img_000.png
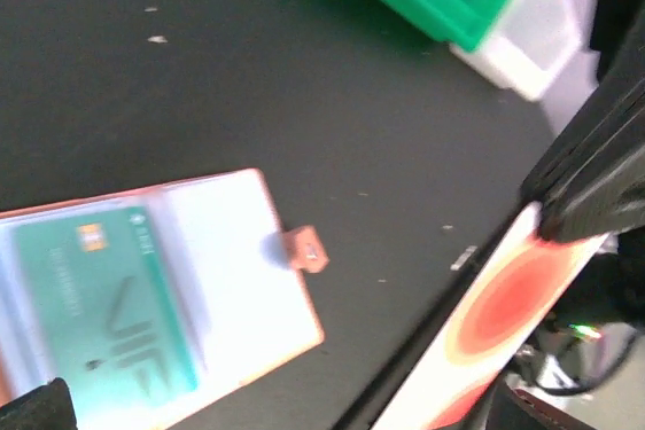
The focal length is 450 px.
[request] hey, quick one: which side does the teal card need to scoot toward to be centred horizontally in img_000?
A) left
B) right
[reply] B
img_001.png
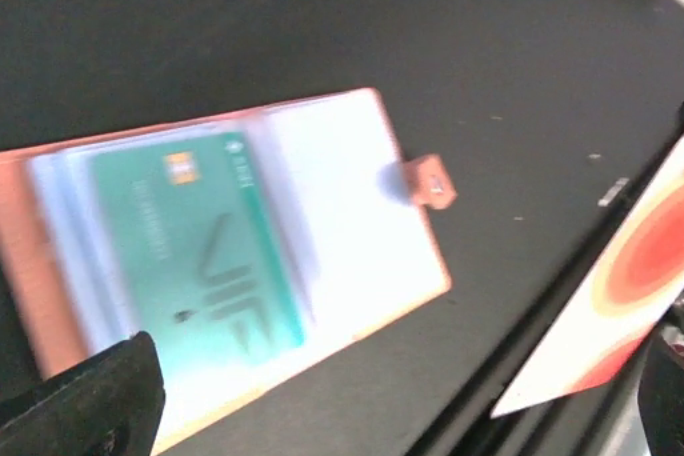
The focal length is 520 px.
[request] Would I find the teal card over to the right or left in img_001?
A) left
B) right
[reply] A
